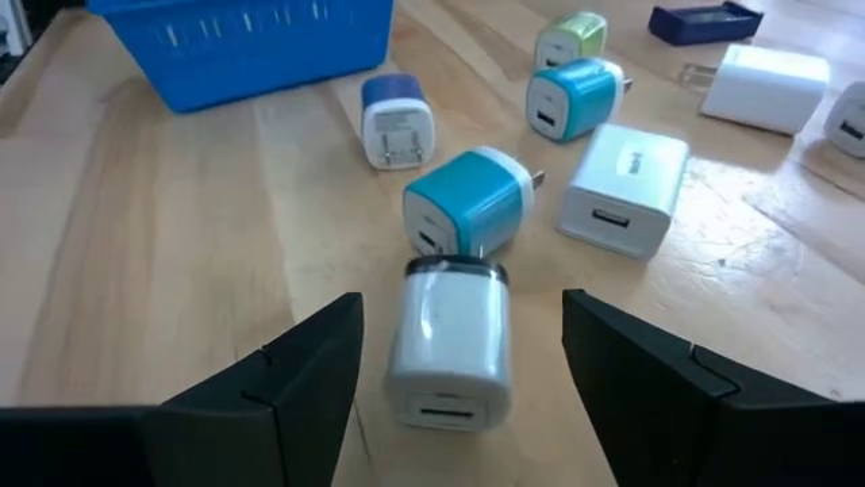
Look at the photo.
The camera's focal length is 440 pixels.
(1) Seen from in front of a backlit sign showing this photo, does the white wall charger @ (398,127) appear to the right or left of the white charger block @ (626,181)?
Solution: Left
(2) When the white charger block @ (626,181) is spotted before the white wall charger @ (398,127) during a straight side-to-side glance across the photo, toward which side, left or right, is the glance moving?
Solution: Left
